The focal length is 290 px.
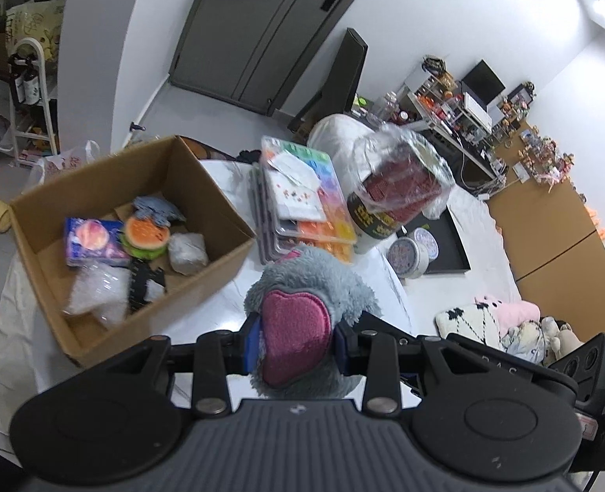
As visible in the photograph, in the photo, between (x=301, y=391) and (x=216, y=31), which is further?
(x=216, y=31)

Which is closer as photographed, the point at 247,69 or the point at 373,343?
the point at 373,343

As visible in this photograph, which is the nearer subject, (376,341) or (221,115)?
(376,341)

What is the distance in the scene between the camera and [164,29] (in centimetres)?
90.8

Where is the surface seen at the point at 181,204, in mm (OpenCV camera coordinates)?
(-148, -51, 333)

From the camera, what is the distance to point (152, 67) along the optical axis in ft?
3.454

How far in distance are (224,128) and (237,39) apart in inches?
22.22

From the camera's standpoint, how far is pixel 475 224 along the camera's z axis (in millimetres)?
1583

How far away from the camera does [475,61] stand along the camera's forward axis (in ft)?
4.634

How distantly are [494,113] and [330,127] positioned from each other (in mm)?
1469

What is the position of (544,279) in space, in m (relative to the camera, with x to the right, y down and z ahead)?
(1.574, 0.210, 1.401)

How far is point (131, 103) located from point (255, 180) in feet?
3.152

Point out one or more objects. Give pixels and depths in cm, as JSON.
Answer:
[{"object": "small grey plush", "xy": [157, 208], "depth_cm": 29.8}, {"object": "burger plush", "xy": [146, 235], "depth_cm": 27.0}, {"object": "grey plush toy", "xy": [323, 275], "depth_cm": 14.3}, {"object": "bagged red tub", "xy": [398, 192], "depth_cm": 37.0}, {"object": "open cardboard box", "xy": [205, 192], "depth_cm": 29.6}, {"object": "round tin", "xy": [407, 257], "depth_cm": 89.8}]

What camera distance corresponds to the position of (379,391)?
6.5 centimetres

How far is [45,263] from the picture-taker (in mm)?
225

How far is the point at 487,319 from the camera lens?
984 mm

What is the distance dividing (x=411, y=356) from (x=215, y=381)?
2.57 inches

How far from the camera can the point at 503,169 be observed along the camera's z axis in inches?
68.00
